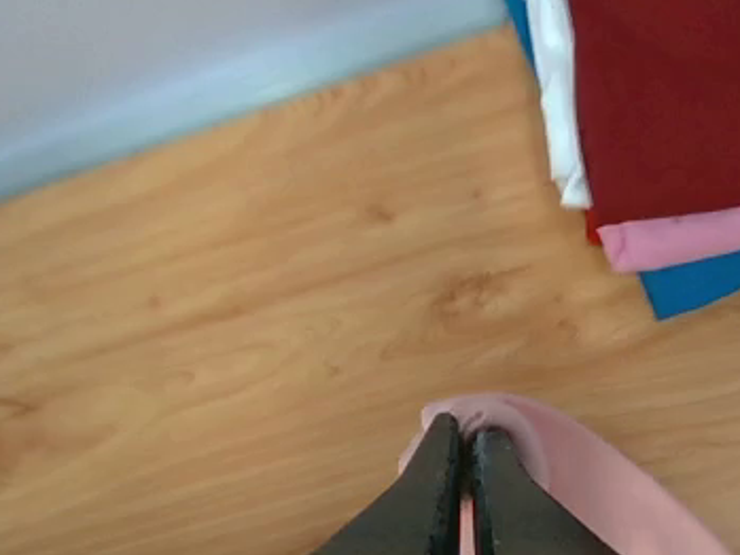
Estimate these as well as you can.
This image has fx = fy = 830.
Input: how far away is the point at (x=652, y=15) from the camera in this shot
Tell me briefly.
Output: Close to 13.5 inches.
Input: Can the camera see the shirt right now? Write 1 for yes and 0 for no.
Output: 1
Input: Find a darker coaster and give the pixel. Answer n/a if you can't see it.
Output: n/a
Input: the depth at the point at (x=630, y=445)? Answer in a sentence.
Output: The depth is 16.3 inches.
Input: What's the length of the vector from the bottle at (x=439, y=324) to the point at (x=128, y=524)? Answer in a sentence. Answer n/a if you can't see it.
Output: n/a
